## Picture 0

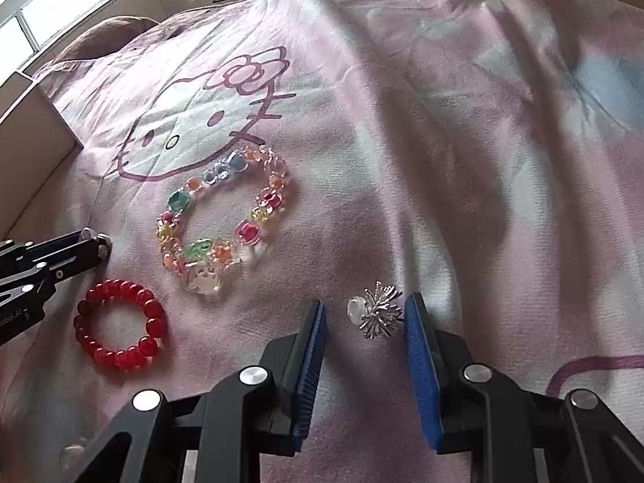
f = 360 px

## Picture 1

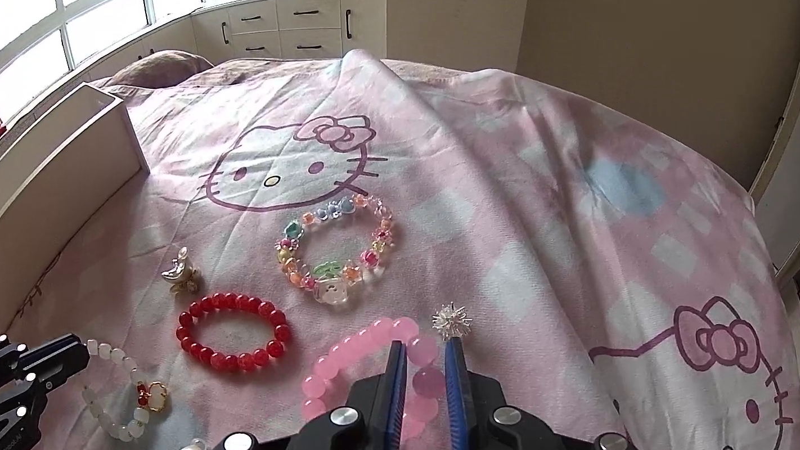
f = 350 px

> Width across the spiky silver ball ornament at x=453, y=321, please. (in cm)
Approximately 1.8 centimeters.
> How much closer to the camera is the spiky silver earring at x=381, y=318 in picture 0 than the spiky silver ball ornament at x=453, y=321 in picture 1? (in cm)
6.0 centimeters.
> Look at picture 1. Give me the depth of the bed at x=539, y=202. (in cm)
Approximately 23.7 centimeters.
